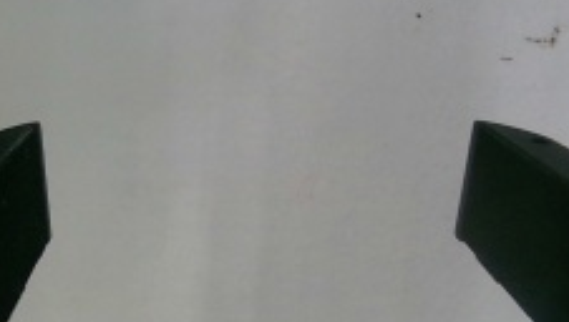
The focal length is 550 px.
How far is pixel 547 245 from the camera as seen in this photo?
8.8 cm

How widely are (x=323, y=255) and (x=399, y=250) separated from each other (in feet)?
0.11

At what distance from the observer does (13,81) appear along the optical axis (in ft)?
0.71

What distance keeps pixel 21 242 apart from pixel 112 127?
143mm

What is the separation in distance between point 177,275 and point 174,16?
0.11m

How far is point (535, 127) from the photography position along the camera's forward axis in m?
0.25

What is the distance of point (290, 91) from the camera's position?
0.766 ft

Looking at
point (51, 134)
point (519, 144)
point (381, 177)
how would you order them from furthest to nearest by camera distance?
point (381, 177) > point (51, 134) > point (519, 144)

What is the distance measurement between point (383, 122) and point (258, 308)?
96 mm

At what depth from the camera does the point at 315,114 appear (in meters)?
0.24

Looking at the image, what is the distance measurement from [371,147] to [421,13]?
0.06 metres

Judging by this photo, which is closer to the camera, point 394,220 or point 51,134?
point 51,134

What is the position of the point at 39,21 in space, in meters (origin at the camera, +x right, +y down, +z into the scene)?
(-0.104, -0.059, 0.217)

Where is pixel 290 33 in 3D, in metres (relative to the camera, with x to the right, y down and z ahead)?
(0.002, -0.054, 0.231)

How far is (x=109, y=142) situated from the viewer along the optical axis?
8.88 inches

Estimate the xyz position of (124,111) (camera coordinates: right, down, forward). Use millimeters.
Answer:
(-68, -21, 225)

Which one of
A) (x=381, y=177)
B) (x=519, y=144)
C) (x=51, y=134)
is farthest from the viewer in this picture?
(x=381, y=177)

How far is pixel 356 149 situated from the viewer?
240 mm

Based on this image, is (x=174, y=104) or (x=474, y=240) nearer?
(x=474, y=240)

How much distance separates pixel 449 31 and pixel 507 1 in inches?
1.08

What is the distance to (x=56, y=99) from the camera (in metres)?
0.22

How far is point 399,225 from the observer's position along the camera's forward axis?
0.805 ft

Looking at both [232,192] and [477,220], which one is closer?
[477,220]
